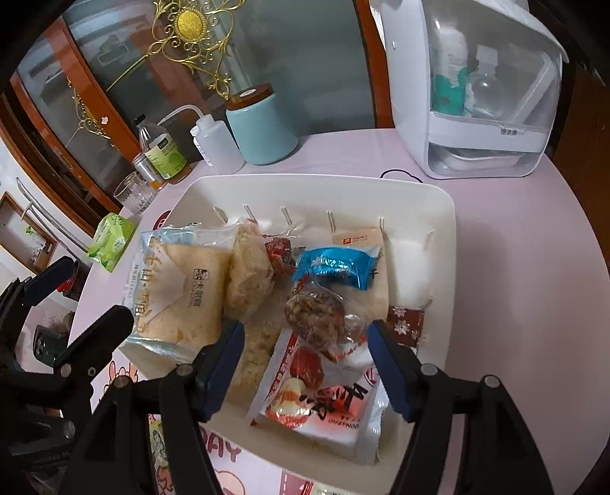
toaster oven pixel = no toaster oven in this image
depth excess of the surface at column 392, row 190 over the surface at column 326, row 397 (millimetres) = 46
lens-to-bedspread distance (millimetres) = not in frame
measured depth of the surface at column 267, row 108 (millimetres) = 305
